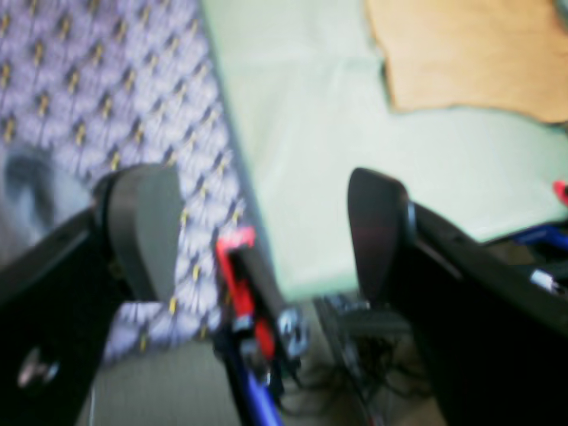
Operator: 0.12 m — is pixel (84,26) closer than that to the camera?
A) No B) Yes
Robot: A
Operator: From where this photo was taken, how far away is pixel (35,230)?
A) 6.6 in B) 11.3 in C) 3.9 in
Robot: A
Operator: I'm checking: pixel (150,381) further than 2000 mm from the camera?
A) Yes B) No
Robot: B
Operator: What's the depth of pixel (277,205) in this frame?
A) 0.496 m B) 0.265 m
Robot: B
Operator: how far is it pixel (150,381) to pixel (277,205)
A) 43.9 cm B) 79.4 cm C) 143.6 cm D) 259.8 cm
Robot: B
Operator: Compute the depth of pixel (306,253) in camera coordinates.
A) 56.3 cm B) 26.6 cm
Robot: B
